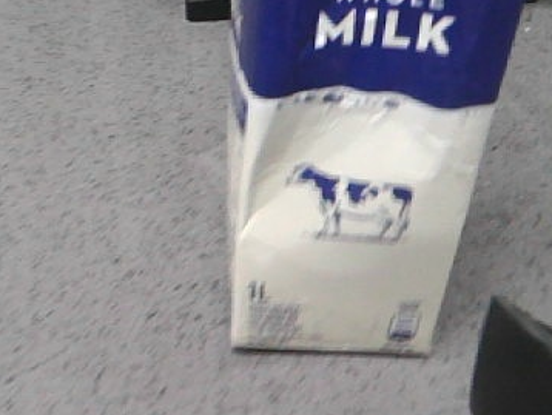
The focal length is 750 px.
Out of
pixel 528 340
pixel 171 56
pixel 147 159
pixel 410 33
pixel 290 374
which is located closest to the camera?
pixel 528 340

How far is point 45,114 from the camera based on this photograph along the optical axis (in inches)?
15.72

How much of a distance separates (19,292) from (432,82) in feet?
0.618

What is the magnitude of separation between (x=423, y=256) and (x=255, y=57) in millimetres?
89

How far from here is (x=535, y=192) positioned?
36.1 cm

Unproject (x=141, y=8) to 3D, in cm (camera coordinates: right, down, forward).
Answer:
(-8.9, -13.2, 49.3)

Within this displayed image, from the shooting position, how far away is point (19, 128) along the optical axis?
1.281 feet

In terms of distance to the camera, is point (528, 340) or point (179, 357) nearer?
point (528, 340)

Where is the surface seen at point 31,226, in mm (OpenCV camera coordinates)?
(-111, 8, 335)

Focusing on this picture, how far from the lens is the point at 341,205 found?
237 mm

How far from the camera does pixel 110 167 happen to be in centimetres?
36.8

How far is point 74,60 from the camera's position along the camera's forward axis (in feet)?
1.449

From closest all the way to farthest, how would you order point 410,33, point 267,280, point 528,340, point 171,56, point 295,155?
1. point 528,340
2. point 410,33
3. point 295,155
4. point 267,280
5. point 171,56

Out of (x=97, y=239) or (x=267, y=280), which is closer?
(x=267, y=280)

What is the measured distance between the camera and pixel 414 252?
0.819 feet

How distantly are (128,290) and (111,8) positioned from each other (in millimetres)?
253

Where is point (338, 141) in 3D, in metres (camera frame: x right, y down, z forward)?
(0.018, -0.019, 0.224)

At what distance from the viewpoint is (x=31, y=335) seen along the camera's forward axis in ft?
0.947

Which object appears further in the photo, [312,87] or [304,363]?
[304,363]

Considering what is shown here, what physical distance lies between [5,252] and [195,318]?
0.093 meters

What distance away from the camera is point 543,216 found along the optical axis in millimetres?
348

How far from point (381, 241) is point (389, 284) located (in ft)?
0.066

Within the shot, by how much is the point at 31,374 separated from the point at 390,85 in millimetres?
167
